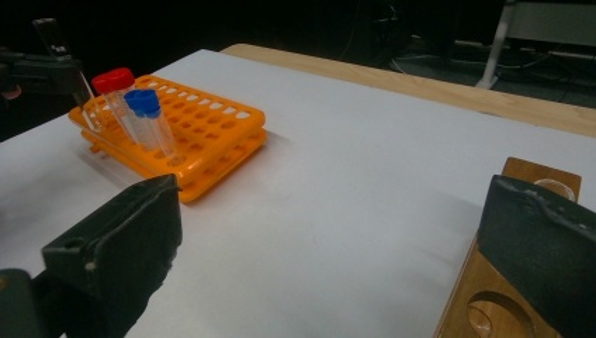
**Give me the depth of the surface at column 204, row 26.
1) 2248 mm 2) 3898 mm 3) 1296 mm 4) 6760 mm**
3

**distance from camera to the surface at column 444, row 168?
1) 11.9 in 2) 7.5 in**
1

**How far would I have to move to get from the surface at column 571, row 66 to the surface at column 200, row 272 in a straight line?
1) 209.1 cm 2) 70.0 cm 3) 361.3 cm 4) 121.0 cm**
1

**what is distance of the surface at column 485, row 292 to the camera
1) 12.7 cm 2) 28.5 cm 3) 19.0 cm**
1

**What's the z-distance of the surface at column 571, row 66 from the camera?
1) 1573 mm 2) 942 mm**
1

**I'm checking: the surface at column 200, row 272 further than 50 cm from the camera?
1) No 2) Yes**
1

